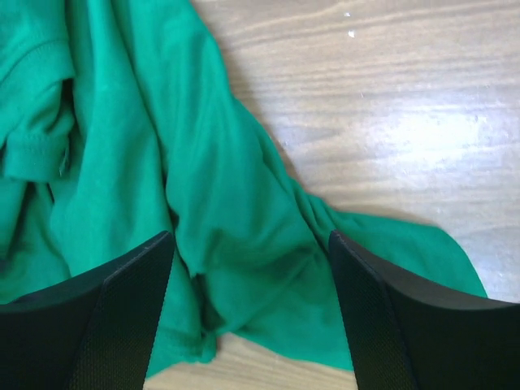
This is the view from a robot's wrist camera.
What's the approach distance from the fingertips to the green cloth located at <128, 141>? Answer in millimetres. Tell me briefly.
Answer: Roughly 57 millimeters ahead of the tips.
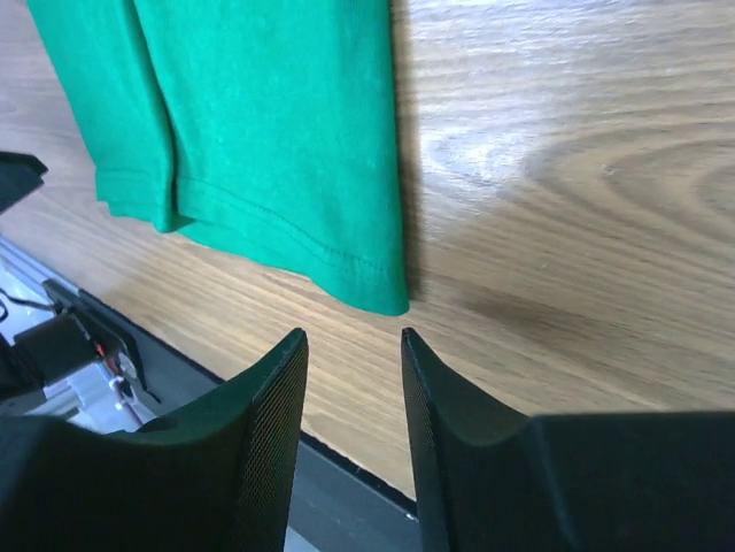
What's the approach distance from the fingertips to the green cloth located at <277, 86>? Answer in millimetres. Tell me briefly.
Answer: Roughly 80 millimeters ahead of the tips.
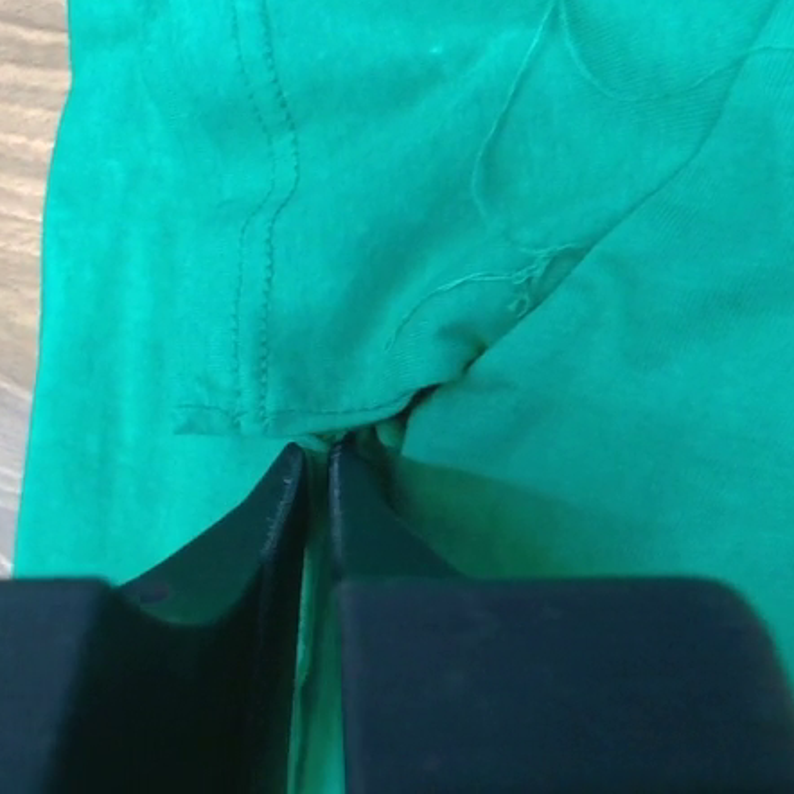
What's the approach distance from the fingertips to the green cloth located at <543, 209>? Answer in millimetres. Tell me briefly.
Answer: Roughly 22 millimeters ahead of the tips.
